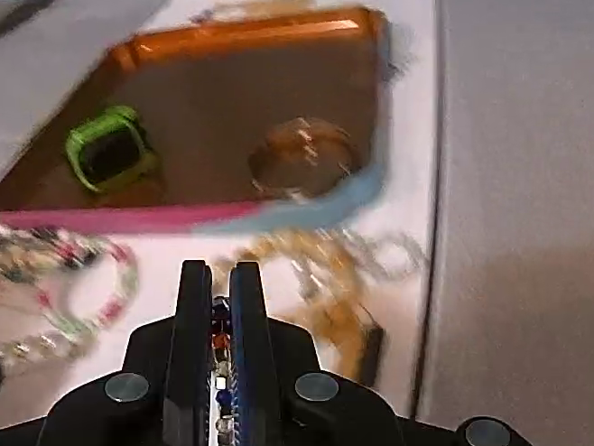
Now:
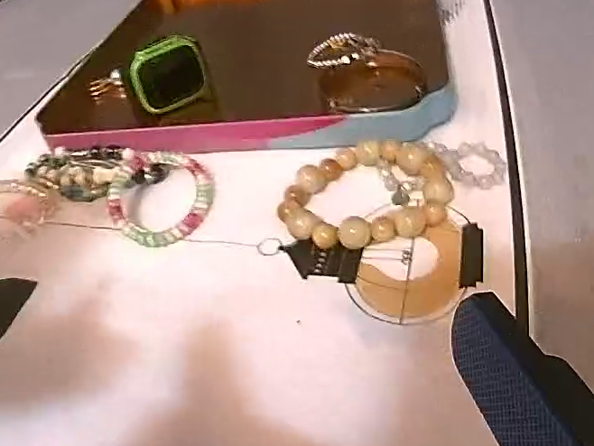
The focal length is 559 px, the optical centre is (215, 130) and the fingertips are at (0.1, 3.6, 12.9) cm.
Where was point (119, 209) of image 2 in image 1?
[46, 298]
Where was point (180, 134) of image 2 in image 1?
[112, 216]
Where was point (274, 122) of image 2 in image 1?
[199, 207]
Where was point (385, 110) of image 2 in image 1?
[305, 195]
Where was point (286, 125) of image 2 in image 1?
[209, 211]
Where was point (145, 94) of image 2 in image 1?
[84, 173]
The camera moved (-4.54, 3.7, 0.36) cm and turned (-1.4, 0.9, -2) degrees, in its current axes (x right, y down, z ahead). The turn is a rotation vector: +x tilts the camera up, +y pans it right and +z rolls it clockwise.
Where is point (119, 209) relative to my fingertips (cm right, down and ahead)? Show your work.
Same point in image 1: (46, 298)
Lens distortion: too large to triangulate
Depth by eye ≈ 25.4 cm
Right of the camera = (x - centre x) × depth / focal length = (119 - 215) × 25.4 / 559 = -4.4 cm
Down from the camera = (y - centre y) × depth / focal length = (209 - 130) × 25.4 / 559 = 3.6 cm
Offset = (right, down, depth) - fingertips = (-4.4, 3.6, 25.4) - (0.1, 3.6, 12.9) = (-4.5, 0.0, 12.5) cm
Between the fingers? no
